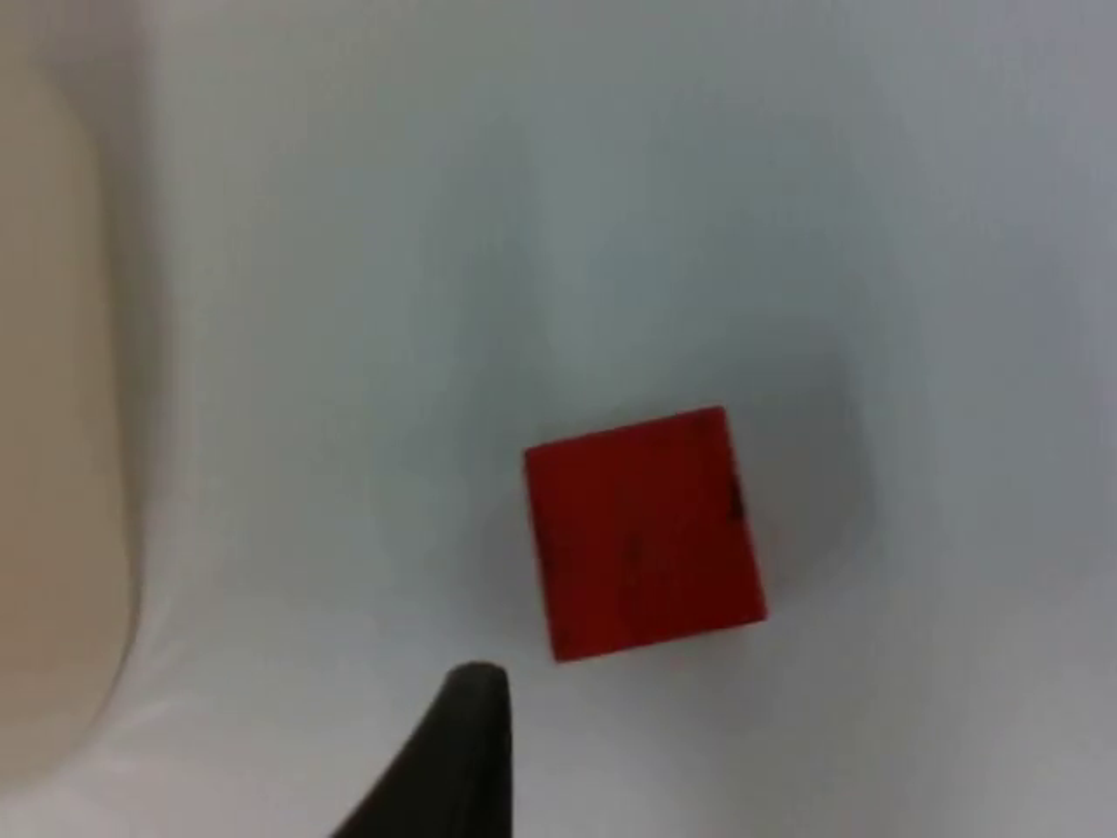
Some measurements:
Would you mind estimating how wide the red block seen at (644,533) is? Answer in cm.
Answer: Close to 4.7 cm.
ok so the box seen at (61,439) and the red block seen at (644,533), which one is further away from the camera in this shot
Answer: The box is deeper.
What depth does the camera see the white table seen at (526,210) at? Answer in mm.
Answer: I'd estimate 310 mm.
